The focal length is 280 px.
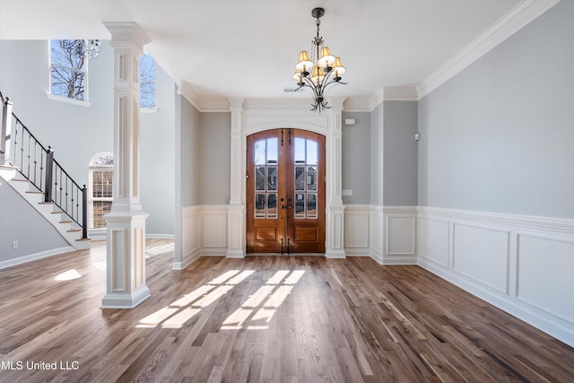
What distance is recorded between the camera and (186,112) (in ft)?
15.9

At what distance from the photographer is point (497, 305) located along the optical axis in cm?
305

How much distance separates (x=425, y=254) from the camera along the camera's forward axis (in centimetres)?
463

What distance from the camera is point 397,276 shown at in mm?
4160

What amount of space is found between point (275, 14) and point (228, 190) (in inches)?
134

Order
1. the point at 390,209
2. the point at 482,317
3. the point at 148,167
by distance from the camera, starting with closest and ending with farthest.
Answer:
the point at 482,317
the point at 390,209
the point at 148,167

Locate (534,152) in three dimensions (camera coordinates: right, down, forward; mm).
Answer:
(2359, -375, 2654)

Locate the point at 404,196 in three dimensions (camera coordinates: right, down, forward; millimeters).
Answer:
(2079, 95, 4918)

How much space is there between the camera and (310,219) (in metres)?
5.63

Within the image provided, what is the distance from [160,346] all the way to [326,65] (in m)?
2.83

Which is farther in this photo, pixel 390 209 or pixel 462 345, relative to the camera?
pixel 390 209

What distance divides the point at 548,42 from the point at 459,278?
2773 mm

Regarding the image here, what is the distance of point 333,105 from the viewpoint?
5.41 meters

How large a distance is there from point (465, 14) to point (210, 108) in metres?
4.29

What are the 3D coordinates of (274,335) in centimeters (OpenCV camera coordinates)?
(-11, 126, 245)

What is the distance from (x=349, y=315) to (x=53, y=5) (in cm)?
426

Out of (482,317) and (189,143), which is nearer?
(482,317)

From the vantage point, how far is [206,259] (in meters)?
5.18

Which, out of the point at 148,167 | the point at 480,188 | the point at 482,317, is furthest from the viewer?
the point at 148,167

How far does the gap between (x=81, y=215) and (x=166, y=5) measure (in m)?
6.38

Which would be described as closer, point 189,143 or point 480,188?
point 480,188

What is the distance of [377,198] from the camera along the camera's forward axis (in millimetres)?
5203

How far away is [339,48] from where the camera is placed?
3537 mm
